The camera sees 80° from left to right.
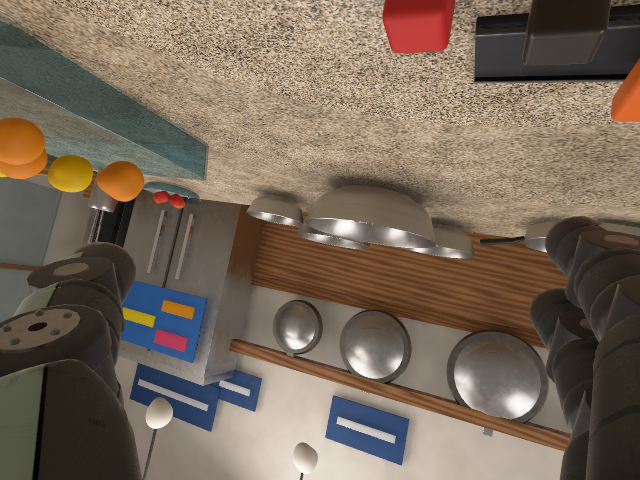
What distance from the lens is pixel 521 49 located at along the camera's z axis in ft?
1.445

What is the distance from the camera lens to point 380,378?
3.002 m

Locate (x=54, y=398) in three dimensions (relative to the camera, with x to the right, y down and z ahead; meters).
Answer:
(-0.048, 0.028, 0.069)

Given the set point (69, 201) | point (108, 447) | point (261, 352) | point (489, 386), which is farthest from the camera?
point (69, 201)

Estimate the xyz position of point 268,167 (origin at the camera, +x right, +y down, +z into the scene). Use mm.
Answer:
(-161, -227, 1198)

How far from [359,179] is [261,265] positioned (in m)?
2.689

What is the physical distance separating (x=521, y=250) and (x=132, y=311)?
3.369 meters

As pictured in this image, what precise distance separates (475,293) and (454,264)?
0.272 metres

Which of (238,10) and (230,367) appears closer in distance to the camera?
(238,10)

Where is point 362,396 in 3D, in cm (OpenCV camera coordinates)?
(35.6, 131.2, 321.3)

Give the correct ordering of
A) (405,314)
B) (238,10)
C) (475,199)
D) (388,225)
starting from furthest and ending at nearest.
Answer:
1. (405,314)
2. (475,199)
3. (388,225)
4. (238,10)

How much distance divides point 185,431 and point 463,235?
353.2cm

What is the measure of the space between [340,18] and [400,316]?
2.897 meters

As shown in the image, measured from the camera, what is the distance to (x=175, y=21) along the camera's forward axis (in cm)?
53.4

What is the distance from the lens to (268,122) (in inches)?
32.79

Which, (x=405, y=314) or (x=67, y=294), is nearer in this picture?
(x=67, y=294)

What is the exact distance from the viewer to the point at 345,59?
54.5cm

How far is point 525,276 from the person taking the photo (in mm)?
2876

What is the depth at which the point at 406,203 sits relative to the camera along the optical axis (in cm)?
107.2

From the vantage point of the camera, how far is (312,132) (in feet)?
2.758

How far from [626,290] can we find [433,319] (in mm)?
3143

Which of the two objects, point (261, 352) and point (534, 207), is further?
point (261, 352)

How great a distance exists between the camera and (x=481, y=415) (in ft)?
8.875
